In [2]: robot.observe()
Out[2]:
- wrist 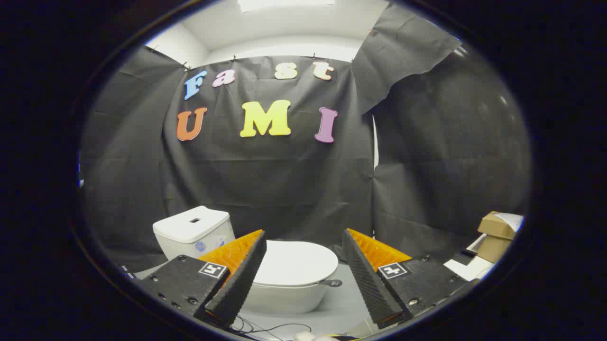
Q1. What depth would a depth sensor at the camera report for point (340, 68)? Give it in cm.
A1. I'd say 99.1 centimeters.

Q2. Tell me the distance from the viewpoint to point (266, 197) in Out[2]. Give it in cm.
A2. Point (266, 197) in Out[2] sits about 100.9 centimeters away.

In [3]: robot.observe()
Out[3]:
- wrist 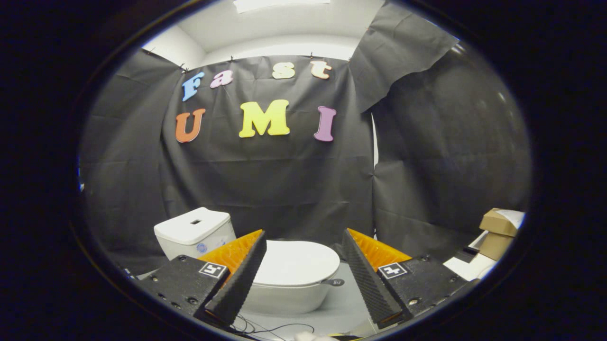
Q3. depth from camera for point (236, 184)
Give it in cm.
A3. 96.8 centimeters.

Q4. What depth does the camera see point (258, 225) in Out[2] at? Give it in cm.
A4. Estimated at 102.6 centimeters.

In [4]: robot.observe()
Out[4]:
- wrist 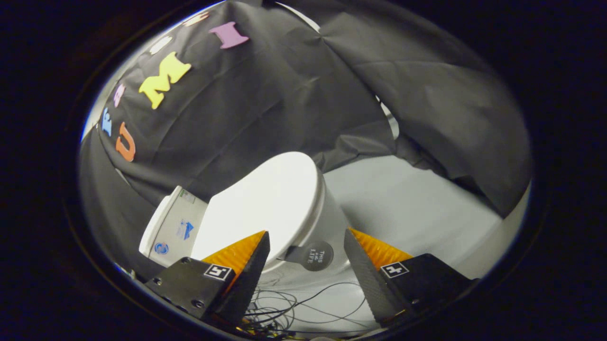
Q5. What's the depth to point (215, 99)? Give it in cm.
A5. Looks like 52.8 centimeters.

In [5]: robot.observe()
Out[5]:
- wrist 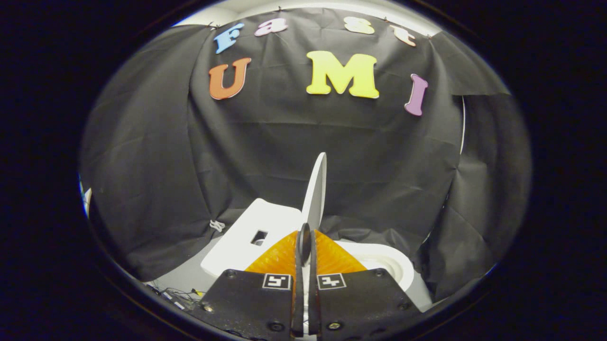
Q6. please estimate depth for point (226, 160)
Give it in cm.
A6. That's 96.7 centimeters.

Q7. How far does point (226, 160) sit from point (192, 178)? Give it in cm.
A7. About 41.9 centimeters apart.

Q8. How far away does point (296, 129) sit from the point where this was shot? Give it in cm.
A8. Maybe 77.3 centimeters.

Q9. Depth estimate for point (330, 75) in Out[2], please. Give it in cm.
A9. About 98.5 centimeters.

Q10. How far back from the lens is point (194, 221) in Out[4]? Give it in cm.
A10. Looks like 40.4 centimeters.

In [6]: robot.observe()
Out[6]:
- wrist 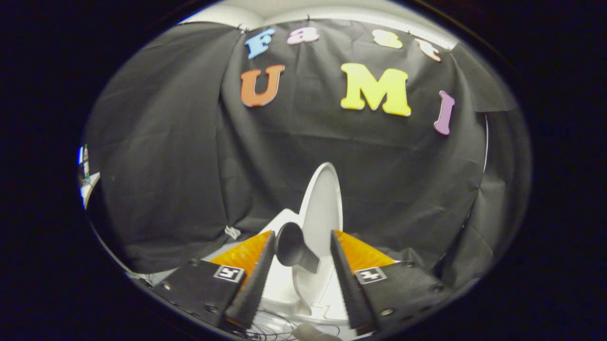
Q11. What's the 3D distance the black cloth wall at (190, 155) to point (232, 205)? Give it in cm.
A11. I'd say 63.6 centimeters.

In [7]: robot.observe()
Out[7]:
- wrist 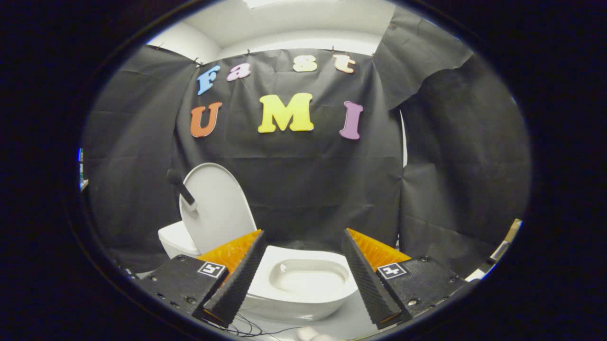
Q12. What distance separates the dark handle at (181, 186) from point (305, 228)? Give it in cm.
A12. Around 93.3 centimeters.

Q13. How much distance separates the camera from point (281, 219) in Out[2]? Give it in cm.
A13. 104.2 centimeters.

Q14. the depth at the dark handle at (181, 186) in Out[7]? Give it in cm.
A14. It's about 26.3 centimeters away.

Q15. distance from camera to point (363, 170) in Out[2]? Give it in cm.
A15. About 102.9 centimeters.

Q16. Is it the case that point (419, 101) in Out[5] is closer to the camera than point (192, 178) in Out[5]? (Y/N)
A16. Y

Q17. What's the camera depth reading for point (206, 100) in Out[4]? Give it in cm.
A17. The camera is 52.0 centimeters from point (206, 100) in Out[4].

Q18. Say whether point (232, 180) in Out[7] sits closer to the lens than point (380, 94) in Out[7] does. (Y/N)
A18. Y

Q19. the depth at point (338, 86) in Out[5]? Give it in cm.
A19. About 61.3 centimeters.

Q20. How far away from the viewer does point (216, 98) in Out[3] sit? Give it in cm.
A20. I'd estimate 87.7 centimeters.

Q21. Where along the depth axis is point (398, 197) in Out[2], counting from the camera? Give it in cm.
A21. Estimated at 85.6 centimeters.

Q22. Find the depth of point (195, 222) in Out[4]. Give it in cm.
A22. Maybe 40.3 centimeters.

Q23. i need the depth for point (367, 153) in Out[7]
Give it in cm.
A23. About 90.3 centimeters from the camera.

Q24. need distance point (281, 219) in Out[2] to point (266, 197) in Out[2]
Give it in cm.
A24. That's roughly 21.1 centimeters.

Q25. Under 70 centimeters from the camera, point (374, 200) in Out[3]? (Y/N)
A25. N

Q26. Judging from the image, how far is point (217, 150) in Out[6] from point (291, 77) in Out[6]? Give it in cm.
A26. Roughly 79.2 centimeters in a straight line.

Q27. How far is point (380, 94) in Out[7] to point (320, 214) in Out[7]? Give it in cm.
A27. I'd say 103.1 centimeters.

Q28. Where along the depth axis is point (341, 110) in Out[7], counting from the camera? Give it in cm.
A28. It's roughly 87.3 centimeters from the lens.

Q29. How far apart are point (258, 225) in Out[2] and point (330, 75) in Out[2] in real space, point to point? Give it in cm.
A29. It's about 146.6 centimeters.

